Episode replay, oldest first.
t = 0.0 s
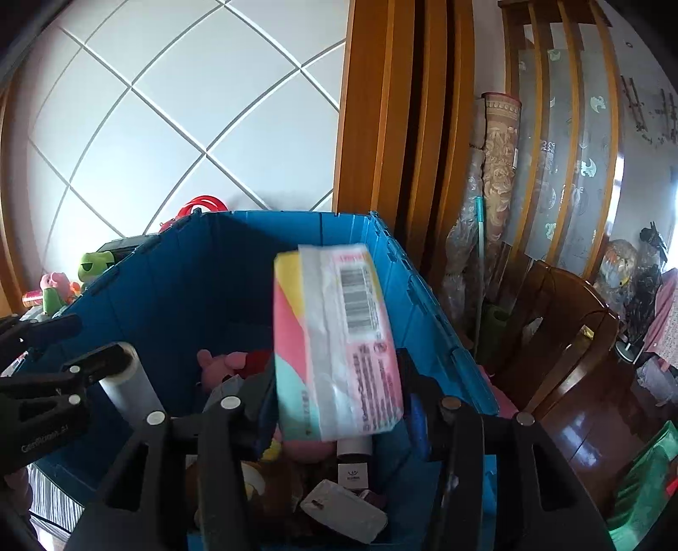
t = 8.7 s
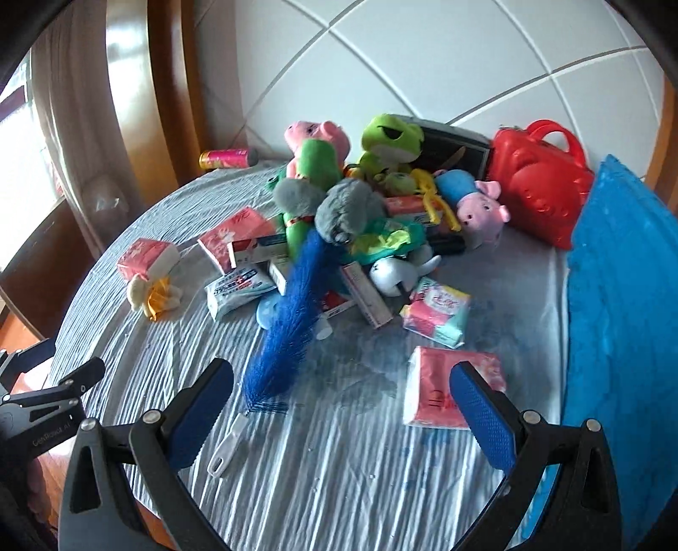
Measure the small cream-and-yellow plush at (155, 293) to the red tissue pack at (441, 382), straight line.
0.434 m.
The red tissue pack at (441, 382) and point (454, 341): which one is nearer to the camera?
The red tissue pack at (441, 382).
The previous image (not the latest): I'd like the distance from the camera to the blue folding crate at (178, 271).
0.399 m.
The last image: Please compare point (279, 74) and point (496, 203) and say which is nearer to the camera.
Point (496, 203).
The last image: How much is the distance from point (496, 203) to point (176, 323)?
0.584 m.
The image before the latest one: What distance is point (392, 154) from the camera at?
0.725 m.
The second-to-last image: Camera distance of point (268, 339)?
0.589 m.
